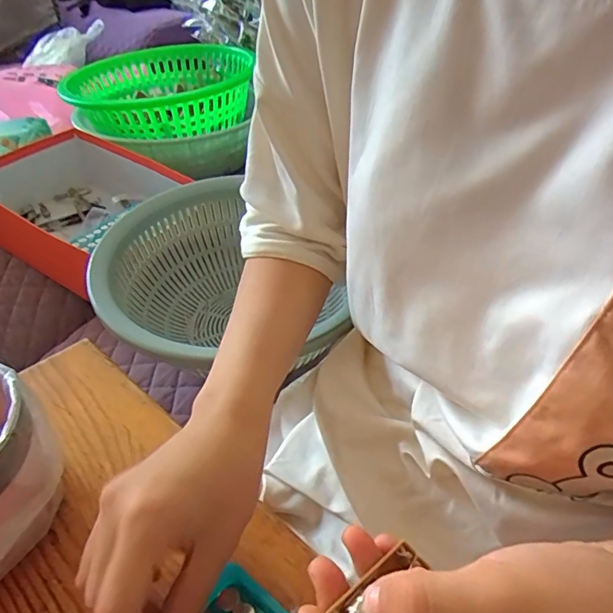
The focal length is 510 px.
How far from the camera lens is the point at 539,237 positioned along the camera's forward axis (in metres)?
0.200

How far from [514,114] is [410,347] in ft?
0.394

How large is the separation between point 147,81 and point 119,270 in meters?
0.560

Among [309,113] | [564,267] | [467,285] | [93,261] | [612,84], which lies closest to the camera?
[612,84]

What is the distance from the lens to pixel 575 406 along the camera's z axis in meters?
0.194

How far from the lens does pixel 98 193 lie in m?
0.778

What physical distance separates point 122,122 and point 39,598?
64.9 cm

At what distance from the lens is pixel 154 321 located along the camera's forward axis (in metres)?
0.550

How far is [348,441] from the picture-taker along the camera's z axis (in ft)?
1.028

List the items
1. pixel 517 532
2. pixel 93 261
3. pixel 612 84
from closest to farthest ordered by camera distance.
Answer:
pixel 612 84 < pixel 517 532 < pixel 93 261

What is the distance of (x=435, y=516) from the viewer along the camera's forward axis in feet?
0.926

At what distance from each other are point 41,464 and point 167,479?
0.356 ft

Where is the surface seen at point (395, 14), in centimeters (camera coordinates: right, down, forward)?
(3.8, -12.4, 21.6)

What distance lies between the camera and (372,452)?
0.309 metres

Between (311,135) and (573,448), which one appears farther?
(311,135)

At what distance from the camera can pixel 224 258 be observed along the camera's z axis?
630mm

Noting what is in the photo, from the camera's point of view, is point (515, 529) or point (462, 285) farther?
point (515, 529)

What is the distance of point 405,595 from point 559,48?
18.9 centimetres

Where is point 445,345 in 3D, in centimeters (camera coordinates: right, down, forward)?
(6.8, 1.9, 24.8)

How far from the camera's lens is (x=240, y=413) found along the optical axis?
0.890 feet

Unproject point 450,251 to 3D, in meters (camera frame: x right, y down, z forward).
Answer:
(0.066, -0.025, 0.231)

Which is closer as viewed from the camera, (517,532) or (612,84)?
(612,84)

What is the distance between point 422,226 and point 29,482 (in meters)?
0.252
